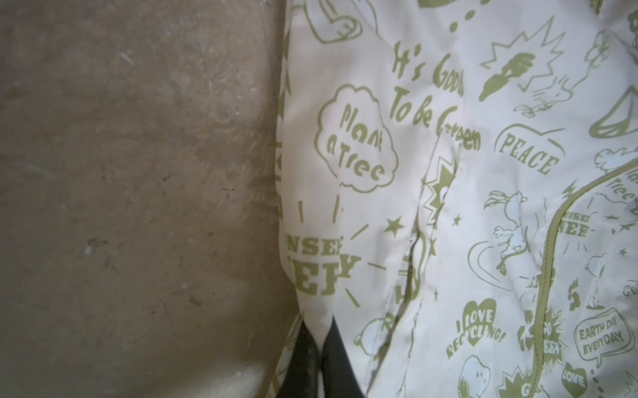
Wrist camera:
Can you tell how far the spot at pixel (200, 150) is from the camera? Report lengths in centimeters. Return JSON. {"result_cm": 8.5}
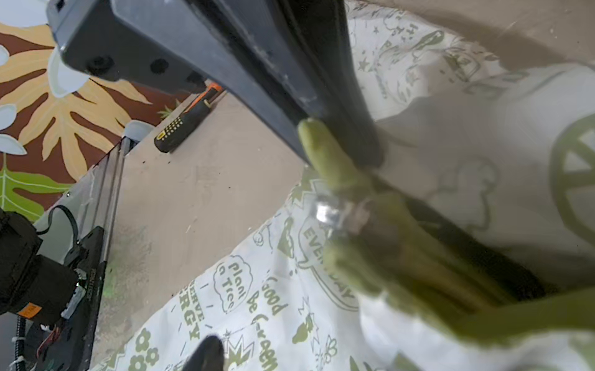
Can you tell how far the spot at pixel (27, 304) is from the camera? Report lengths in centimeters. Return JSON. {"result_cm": 50.6}
